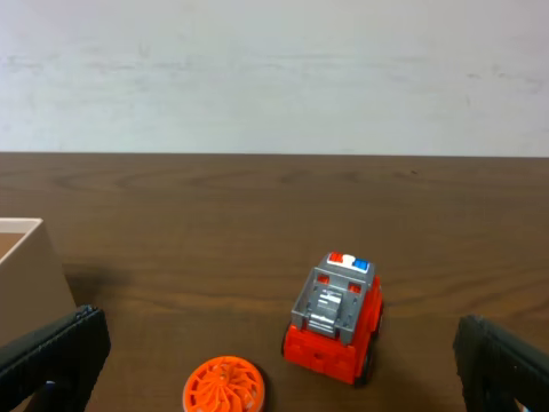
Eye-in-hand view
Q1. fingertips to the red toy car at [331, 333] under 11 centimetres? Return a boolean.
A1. false

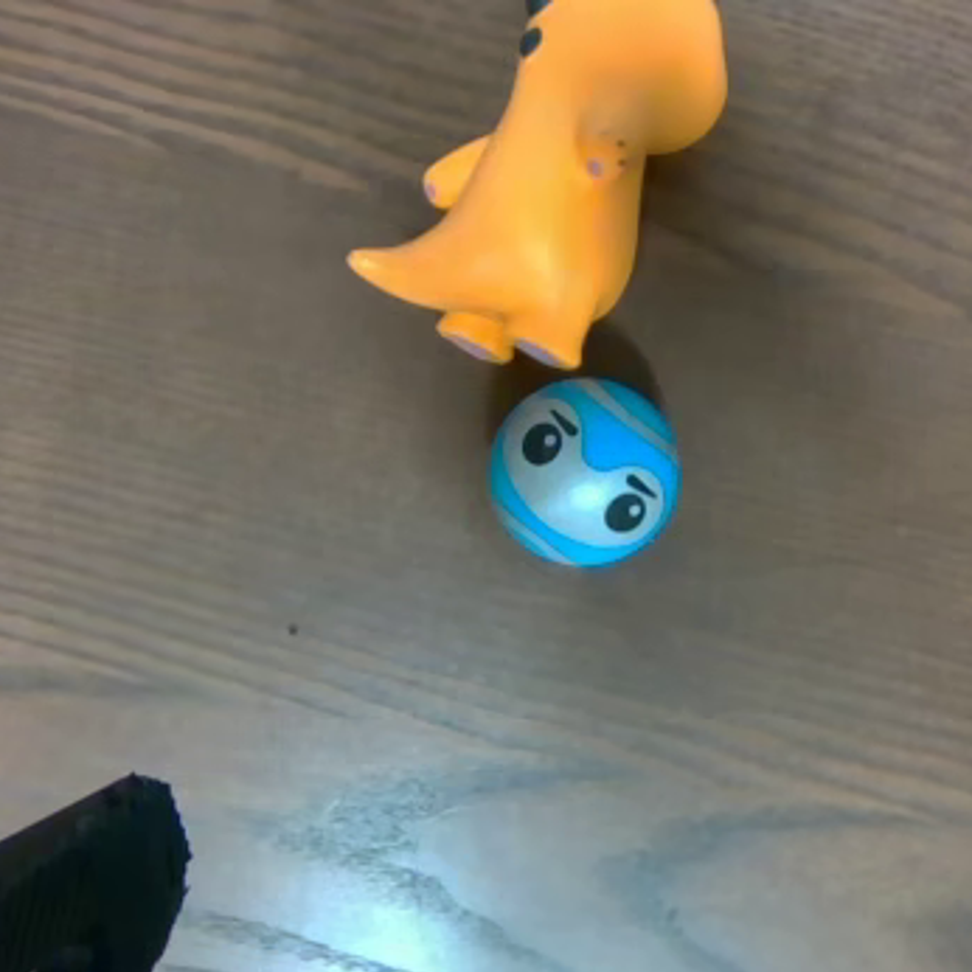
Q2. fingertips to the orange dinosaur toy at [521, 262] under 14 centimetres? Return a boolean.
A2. false

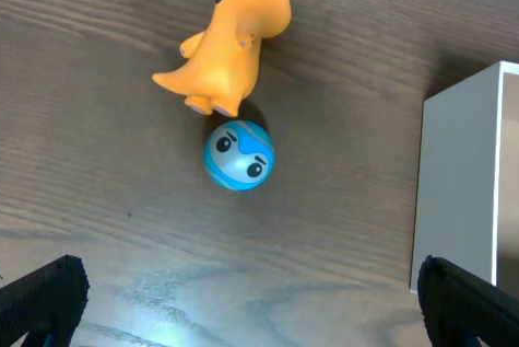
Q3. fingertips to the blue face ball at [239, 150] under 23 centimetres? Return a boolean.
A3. true

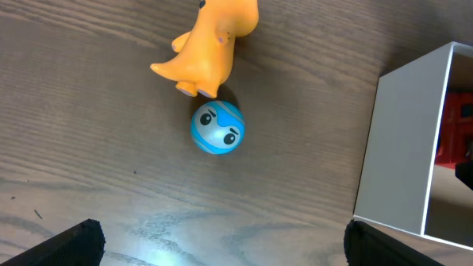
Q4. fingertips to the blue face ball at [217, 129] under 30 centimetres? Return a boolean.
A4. true

